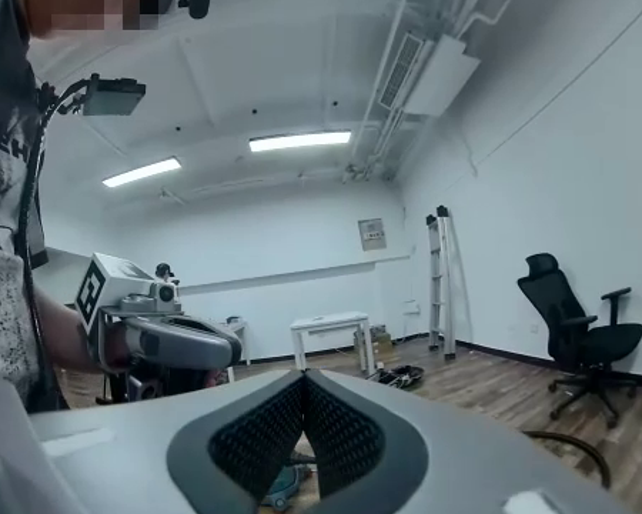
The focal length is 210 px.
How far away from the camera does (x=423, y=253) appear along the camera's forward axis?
131.58 inches

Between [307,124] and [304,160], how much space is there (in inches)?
28.55

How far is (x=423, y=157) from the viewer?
2.951 metres

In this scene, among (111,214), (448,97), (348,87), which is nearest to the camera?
(448,97)

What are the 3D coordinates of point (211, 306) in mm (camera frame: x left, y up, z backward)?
(1836, -828, -3329)

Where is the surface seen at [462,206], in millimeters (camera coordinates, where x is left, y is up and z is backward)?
(-1720, 618, -2371)

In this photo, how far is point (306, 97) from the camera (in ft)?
7.818

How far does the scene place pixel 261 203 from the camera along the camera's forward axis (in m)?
3.584

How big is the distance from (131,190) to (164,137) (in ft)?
4.628

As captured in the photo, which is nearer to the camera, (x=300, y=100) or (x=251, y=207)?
(x=300, y=100)

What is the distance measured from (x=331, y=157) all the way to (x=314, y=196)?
0.707 metres

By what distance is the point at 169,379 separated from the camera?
20.1 centimetres

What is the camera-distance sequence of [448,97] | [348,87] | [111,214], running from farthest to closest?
[111,214] > [348,87] > [448,97]

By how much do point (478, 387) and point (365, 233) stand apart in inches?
107.89

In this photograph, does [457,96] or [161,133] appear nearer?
[457,96]

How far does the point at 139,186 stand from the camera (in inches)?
115.85

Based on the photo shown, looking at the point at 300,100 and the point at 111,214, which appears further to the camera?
the point at 111,214

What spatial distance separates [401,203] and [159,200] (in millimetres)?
4518

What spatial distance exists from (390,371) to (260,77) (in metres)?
3.450

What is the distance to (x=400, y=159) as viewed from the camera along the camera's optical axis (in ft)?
11.477

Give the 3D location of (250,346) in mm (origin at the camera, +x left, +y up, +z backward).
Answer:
(1164, -1486, -3312)

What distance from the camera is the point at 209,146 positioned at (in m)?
2.651

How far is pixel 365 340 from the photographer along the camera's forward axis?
2.100m
